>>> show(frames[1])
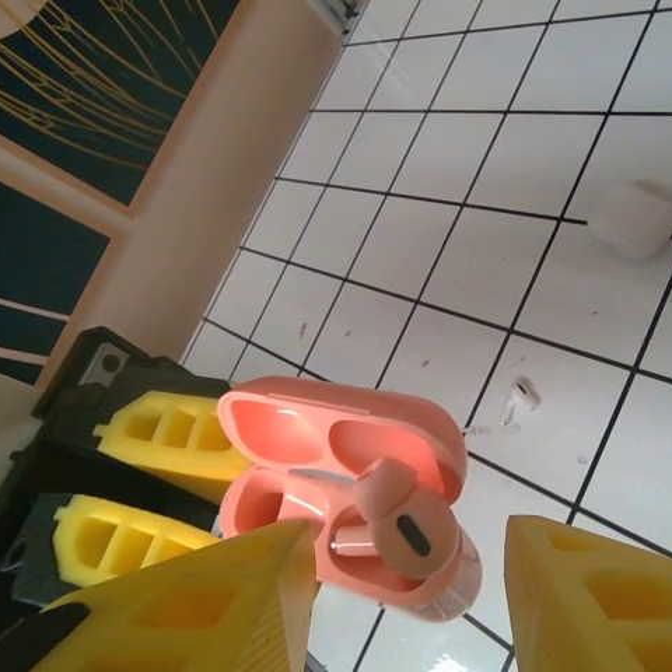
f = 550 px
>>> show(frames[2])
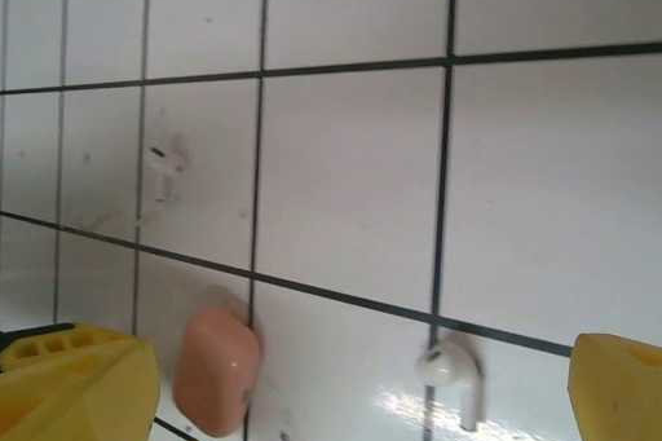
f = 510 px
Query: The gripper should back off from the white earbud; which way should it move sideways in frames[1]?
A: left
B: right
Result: A: left
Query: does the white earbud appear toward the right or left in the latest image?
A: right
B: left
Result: A: right
